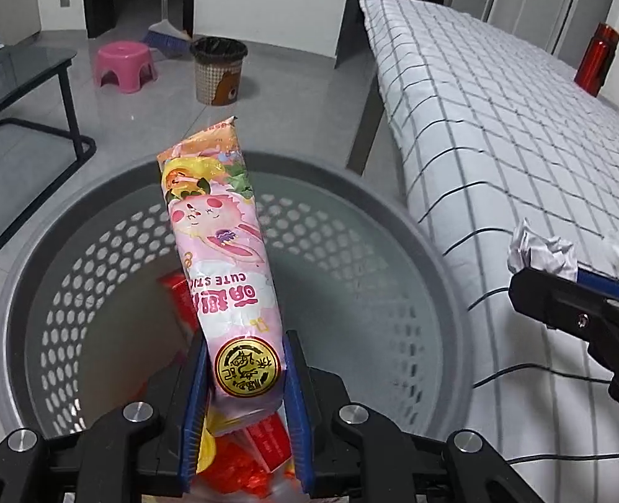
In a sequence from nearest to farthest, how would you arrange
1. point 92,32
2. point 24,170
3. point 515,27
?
point 24,170 → point 515,27 → point 92,32

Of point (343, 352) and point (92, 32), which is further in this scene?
point (92, 32)

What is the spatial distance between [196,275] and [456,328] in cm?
14.7

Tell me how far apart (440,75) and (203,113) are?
142.7 cm

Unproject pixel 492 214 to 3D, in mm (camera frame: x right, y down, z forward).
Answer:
(127, -24, 240)

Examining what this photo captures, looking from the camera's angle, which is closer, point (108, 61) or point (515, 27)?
point (108, 61)

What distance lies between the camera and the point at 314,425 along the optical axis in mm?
79

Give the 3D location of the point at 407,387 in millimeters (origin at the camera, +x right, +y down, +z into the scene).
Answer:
(66, 89, 234)

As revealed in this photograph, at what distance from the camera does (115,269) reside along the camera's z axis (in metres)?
0.26

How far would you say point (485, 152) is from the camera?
0.29 meters

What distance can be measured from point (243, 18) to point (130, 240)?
7.455ft

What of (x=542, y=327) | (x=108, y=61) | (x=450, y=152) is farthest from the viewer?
(x=108, y=61)

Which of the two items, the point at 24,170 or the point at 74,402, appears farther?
the point at 24,170

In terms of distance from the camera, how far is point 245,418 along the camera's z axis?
115 millimetres

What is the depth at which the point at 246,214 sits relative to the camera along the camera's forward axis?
14.4 cm

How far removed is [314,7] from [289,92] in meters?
0.64

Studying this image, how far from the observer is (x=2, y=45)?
987 mm

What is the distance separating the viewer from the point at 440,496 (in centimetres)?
6.3

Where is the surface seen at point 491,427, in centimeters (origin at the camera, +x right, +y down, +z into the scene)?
(9.6, 8.8, 16.4)

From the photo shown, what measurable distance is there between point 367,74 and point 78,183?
5.991 feet

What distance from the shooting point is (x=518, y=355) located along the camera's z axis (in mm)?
172

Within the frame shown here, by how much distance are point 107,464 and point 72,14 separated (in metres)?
3.03

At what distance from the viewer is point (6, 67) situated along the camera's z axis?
2.898 ft
